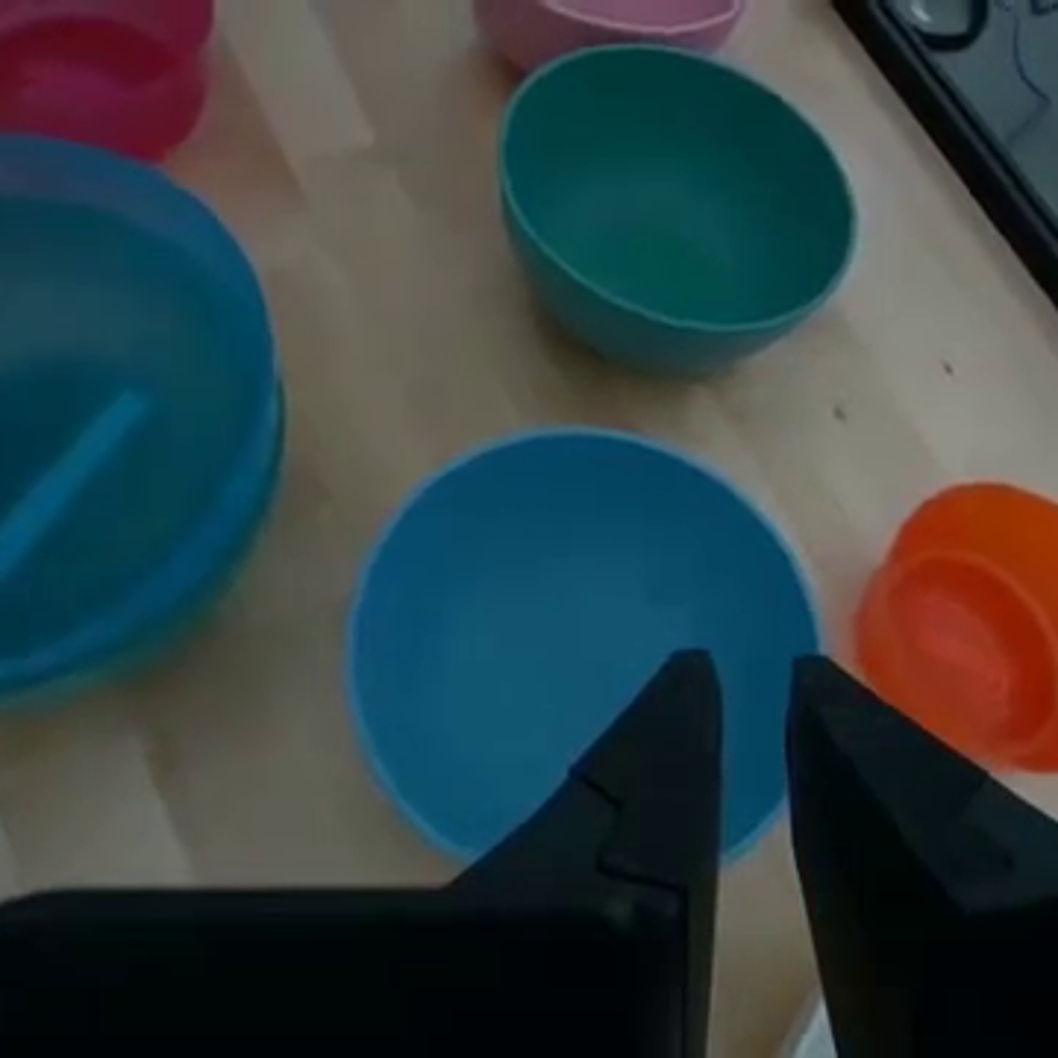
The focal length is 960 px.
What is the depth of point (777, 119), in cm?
42.1
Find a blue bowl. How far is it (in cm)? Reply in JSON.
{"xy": [568, 636], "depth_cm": 34.9}
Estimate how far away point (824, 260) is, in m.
0.399
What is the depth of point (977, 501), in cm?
39.8
